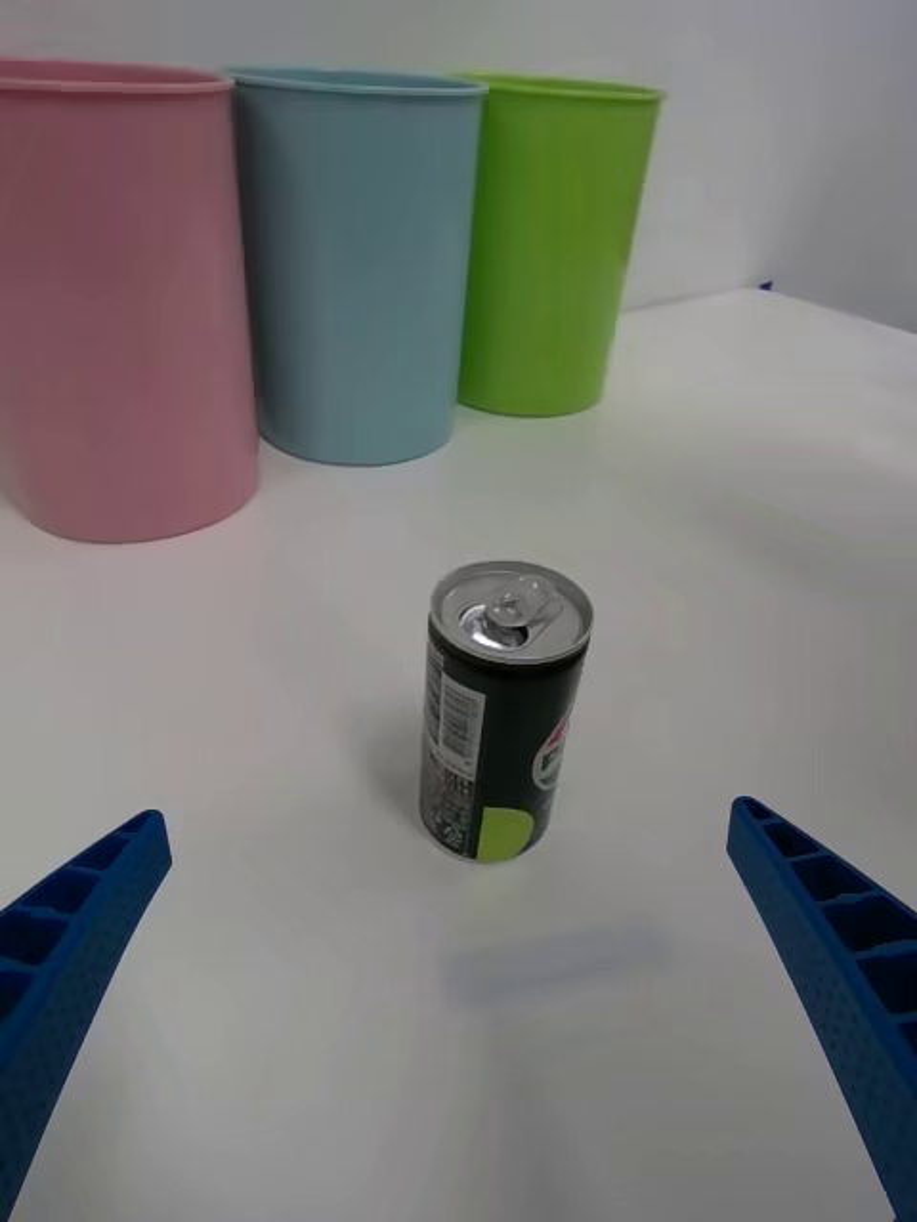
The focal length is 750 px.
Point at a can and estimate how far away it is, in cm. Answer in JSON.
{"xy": [505, 711], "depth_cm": 23.4}
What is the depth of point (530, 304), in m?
0.552
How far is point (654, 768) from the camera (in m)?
0.325
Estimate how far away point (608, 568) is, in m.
0.444
